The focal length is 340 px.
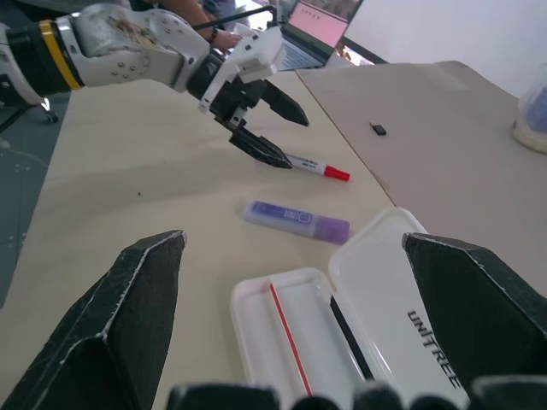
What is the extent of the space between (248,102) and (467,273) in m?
0.316

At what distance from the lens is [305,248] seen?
34.0 centimetres

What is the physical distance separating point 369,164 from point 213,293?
0.274 meters

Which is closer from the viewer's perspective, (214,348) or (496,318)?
(496,318)

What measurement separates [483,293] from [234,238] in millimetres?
286

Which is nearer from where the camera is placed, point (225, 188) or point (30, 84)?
point (30, 84)

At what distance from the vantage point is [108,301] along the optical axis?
2.42 inches

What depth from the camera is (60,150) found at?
427 millimetres

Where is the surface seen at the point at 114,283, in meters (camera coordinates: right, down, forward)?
(-0.030, 0.015, 0.066)

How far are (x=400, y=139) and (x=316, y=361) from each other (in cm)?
36.5

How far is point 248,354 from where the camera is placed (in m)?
0.256

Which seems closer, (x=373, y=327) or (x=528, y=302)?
(x=528, y=302)

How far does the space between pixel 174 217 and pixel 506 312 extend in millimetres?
328

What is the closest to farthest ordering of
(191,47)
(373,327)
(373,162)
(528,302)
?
(528,302) < (373,327) < (191,47) < (373,162)

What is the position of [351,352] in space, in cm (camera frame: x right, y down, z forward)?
(6.3, 11.5, 26.0)

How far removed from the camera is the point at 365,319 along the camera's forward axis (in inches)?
10.48

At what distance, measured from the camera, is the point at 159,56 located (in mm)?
318

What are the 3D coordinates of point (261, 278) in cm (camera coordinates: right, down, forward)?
(-0.8, 6.7, 30.5)

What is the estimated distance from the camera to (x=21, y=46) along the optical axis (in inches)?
10.88

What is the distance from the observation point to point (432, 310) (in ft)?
0.290

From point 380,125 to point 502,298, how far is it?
1.615 ft

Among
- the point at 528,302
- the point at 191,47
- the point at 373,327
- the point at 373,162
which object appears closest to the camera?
the point at 528,302

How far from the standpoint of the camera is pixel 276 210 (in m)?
0.354
